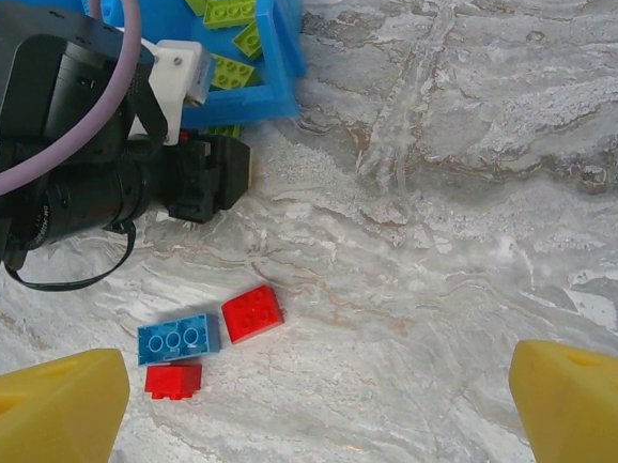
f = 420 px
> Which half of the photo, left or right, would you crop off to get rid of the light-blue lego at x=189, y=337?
left
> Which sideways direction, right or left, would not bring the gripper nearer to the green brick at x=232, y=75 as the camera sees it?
right
